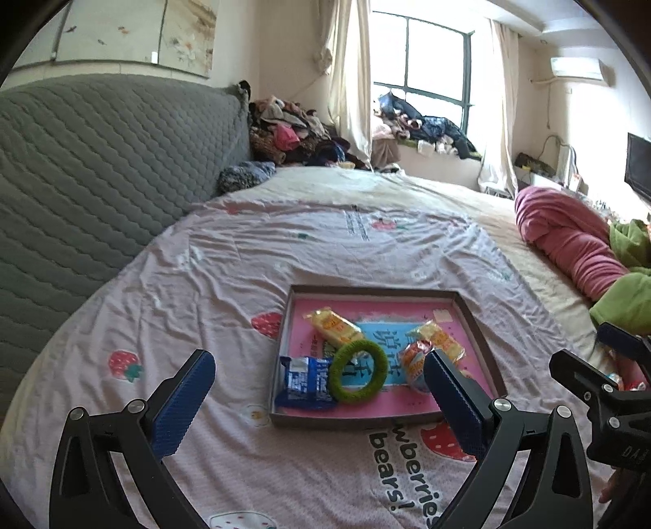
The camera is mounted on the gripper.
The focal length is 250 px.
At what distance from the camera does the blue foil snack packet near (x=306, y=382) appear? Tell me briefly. 27.1 centimetres or so.
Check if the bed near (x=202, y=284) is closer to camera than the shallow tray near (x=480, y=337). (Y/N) N
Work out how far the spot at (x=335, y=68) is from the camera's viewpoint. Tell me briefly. 176.1 centimetres from the camera.
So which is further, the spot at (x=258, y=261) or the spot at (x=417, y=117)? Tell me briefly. The farther one is the spot at (x=417, y=117).
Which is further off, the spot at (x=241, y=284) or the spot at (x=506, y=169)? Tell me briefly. Probably the spot at (x=506, y=169).
